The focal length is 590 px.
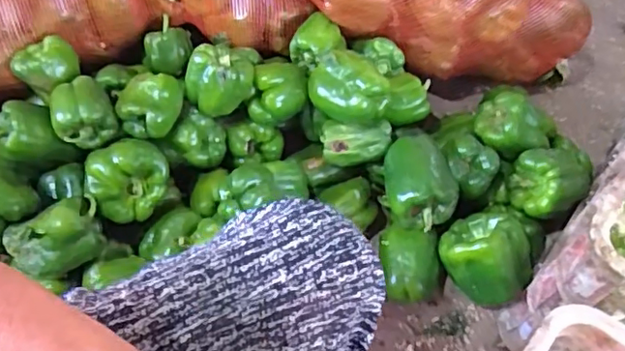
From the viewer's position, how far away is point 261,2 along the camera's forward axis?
87.3 cm

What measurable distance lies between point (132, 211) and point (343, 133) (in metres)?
0.297

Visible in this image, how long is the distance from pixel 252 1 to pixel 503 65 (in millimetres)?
404

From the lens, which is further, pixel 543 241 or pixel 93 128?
pixel 543 241

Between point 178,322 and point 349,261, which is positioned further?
point 349,261

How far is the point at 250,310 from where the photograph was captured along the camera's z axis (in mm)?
382

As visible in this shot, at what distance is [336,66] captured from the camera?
785 millimetres

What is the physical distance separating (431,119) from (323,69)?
24.0cm

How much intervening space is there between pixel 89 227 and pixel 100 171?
7.0 cm

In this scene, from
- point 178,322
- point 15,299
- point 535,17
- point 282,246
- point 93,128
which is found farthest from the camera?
point 535,17

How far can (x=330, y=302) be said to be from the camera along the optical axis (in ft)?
1.347

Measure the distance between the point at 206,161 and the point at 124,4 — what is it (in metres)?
0.272

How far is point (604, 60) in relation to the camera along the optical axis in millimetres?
1068

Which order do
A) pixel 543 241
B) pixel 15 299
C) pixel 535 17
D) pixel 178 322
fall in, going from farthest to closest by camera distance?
pixel 535 17 > pixel 543 241 > pixel 178 322 > pixel 15 299

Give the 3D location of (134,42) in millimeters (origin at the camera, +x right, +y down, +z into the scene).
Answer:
(-276, -207, 893)

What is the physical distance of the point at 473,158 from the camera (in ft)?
2.564

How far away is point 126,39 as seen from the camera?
88.6 centimetres

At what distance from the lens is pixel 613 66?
1062 millimetres

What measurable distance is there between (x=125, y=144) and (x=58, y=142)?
0.287 ft

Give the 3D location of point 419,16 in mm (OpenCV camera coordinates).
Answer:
(151, -225, 835)

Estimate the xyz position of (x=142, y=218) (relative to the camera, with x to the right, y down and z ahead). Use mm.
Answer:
(-217, 54, 741)

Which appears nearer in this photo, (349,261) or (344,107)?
(349,261)

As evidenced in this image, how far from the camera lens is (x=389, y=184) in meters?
0.760
